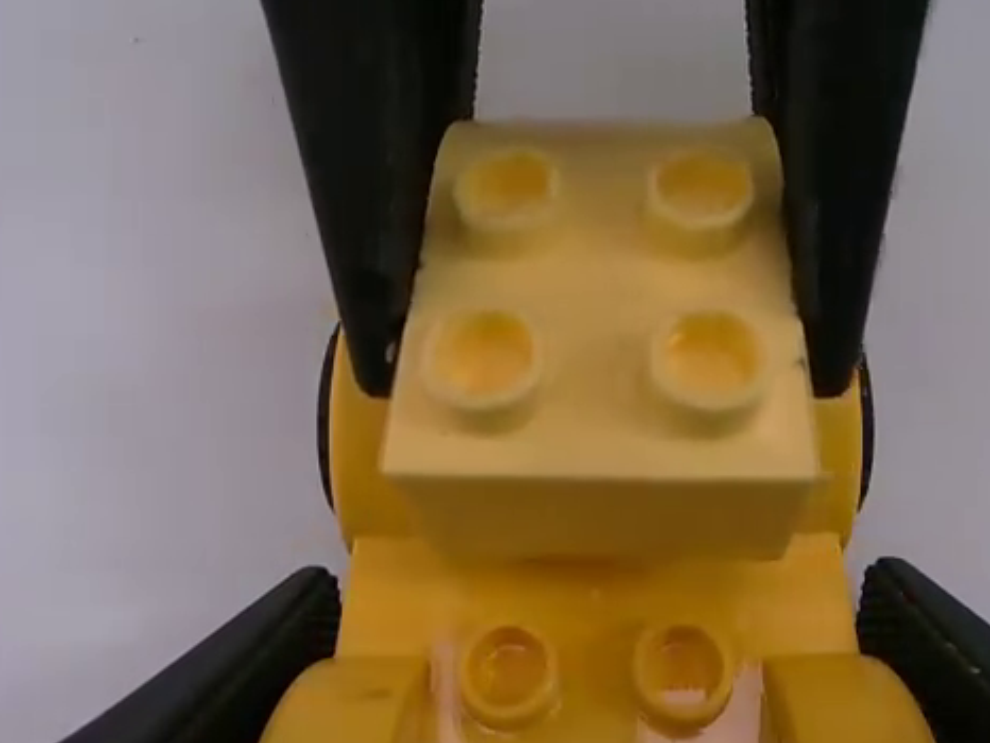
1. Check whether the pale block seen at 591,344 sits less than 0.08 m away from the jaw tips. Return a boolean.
true
